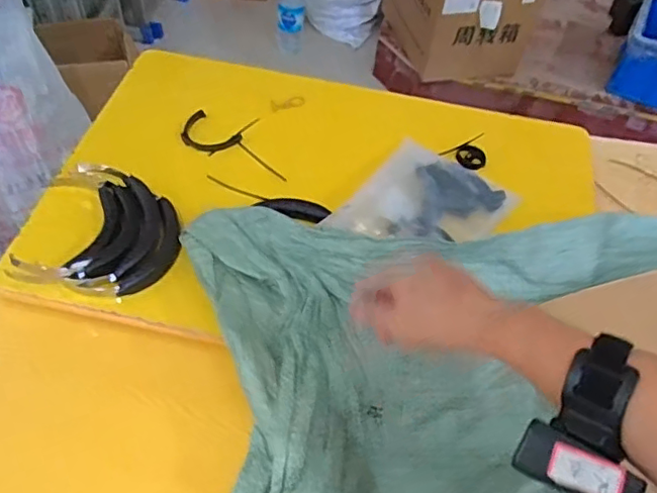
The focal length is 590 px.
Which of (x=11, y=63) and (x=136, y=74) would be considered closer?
(x=136, y=74)

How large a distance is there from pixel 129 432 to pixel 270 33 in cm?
201.1

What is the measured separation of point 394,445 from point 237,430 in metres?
0.140

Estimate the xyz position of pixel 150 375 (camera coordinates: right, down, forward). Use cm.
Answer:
(-16.1, 11.6, 52.9)

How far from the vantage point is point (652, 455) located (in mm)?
340

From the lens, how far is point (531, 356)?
0.374 meters

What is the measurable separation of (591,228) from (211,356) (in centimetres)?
39.1

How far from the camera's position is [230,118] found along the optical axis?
27.03 inches

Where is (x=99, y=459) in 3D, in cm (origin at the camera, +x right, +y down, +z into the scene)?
(-18.8, 17.5, 48.2)

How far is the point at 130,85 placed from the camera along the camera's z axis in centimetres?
71.1

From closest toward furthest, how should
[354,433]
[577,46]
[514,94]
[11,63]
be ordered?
[354,433] < [11,63] < [514,94] < [577,46]

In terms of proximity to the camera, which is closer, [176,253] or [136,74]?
[176,253]

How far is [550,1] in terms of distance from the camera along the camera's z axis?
6.760 feet

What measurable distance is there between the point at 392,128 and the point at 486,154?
0.391ft

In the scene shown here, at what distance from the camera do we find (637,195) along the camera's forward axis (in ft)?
2.276

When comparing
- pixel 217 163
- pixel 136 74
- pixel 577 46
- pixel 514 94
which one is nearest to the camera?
pixel 217 163

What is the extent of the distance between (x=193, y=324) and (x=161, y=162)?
21.2cm

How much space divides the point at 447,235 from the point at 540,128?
22.4 centimetres

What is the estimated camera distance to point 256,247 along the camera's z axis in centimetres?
56.2

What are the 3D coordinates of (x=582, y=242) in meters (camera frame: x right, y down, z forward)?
(0.251, -0.003, 0.580)

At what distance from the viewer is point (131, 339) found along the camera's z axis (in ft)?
1.760

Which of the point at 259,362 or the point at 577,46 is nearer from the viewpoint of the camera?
the point at 259,362

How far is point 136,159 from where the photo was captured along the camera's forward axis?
65.2 cm
